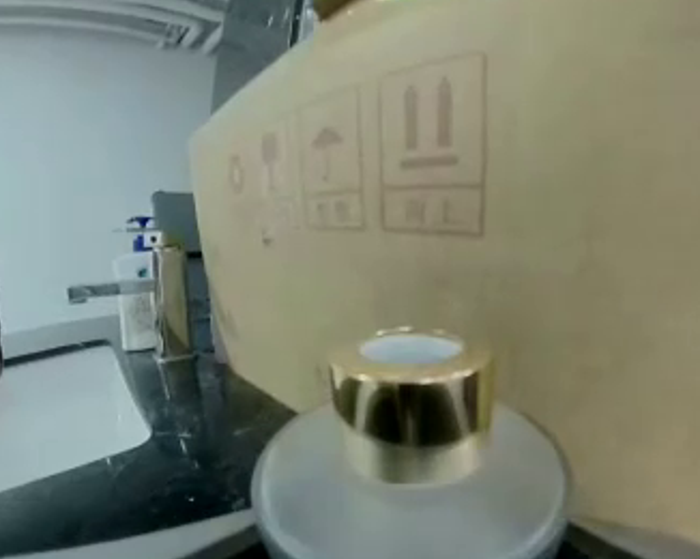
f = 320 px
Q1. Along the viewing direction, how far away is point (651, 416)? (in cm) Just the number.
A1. 7.3

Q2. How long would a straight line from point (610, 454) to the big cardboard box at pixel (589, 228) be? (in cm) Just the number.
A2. 8.7

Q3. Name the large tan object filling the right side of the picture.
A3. a cardboard box

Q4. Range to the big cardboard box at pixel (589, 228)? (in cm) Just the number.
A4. 8.4

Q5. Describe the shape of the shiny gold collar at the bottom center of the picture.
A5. It is a short, round cylinder with an open top.

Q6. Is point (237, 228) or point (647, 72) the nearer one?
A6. point (647, 72)

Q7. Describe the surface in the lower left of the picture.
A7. It is a dark, glossy countertop with a white sink set into it.

